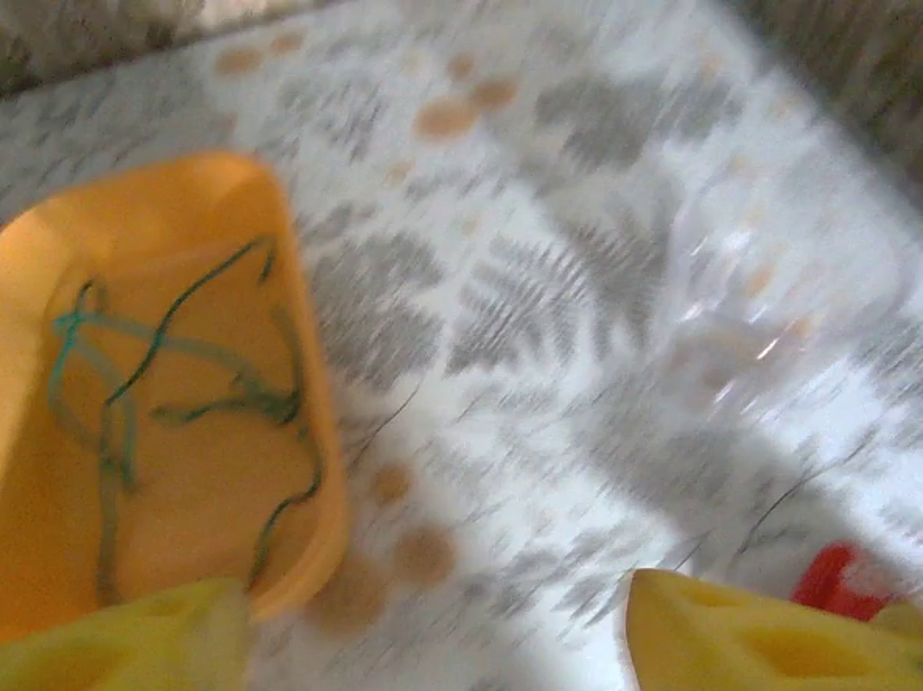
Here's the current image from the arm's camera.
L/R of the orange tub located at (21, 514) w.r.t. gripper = left
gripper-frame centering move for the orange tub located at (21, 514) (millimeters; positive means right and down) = [-187, 103]
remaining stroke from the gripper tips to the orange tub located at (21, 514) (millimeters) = 154
